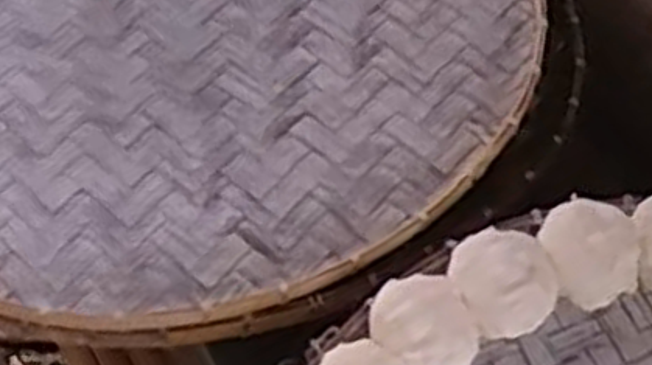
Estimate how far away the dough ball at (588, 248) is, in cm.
87.5
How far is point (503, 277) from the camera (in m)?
0.826
